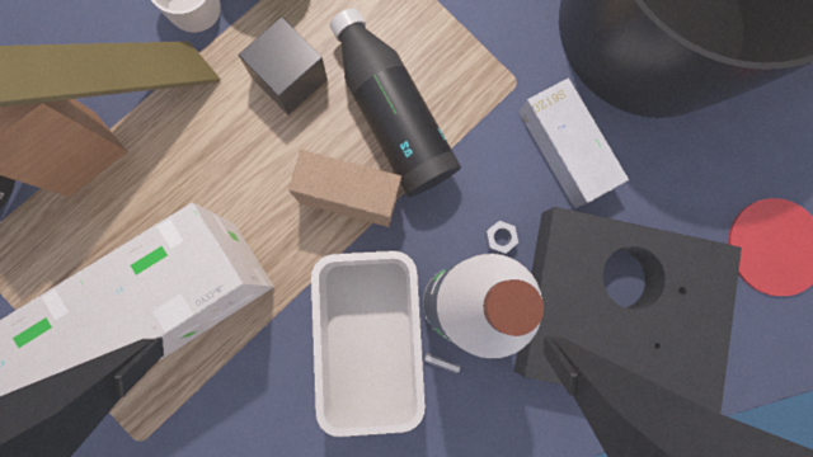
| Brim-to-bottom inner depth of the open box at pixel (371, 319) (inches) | 2.3 |
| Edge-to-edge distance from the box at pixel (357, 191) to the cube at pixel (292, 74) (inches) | 2.1 |
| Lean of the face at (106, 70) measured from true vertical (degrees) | 39 |
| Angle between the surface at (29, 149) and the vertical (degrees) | 0 |
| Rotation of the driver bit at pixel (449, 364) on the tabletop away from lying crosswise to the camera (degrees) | 20 |
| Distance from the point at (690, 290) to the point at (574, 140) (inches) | 6.4 |
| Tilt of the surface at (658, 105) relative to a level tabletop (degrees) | 83 |
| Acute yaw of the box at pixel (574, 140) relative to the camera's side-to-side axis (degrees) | 61 |
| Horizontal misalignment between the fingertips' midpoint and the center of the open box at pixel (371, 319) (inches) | 0.9 |
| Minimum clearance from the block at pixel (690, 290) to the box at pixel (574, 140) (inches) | 0.4 |
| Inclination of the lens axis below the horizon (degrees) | 82 |
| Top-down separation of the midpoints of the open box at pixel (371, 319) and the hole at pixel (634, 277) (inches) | 9.1 |
